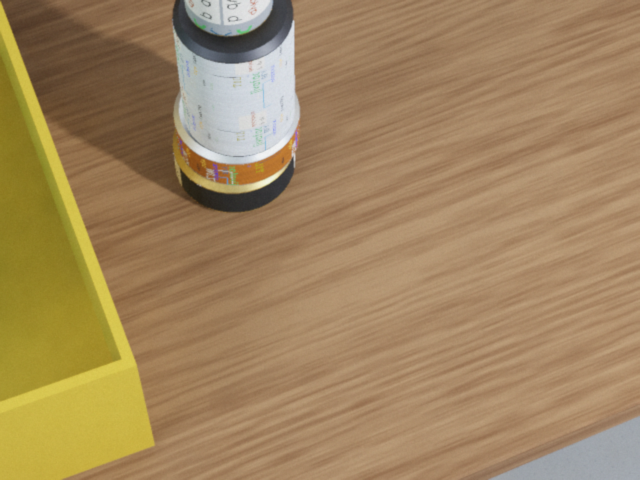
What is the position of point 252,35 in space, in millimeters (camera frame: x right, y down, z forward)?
(-41, -123, 893)

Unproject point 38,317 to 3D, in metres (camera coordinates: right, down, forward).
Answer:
(-0.188, 0.052, 0.994)

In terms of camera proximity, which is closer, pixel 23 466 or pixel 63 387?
pixel 63 387

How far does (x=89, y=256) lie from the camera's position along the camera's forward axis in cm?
88.4

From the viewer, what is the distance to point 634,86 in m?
1.099

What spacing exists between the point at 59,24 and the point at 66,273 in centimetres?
21.7

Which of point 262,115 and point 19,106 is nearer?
point 262,115

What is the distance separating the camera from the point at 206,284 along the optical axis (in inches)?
39.85

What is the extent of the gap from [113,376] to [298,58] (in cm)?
35.1

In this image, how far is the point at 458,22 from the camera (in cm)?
112.7

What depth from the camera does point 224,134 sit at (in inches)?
37.57

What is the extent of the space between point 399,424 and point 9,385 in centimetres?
25.5

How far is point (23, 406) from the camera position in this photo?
0.837 meters

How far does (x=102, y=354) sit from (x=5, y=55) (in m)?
0.219

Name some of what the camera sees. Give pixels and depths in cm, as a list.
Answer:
- can [237,82]: 90.4 cm

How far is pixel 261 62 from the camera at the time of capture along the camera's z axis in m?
0.895

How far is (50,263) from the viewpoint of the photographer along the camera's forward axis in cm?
101.5

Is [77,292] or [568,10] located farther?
[568,10]
